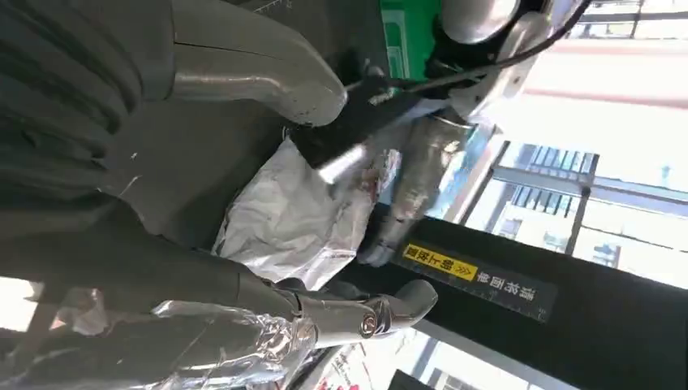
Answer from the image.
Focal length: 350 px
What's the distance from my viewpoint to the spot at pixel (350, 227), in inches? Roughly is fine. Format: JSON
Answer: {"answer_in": 15}
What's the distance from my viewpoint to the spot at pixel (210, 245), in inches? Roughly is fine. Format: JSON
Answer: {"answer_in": 14}
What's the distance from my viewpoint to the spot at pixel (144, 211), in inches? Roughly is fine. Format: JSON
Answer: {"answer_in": 12}
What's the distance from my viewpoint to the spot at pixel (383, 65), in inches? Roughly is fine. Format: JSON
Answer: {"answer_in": 22}
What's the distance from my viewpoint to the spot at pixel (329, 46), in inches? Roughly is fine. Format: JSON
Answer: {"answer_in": 18}
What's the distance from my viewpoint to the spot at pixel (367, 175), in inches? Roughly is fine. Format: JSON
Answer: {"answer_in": 16}
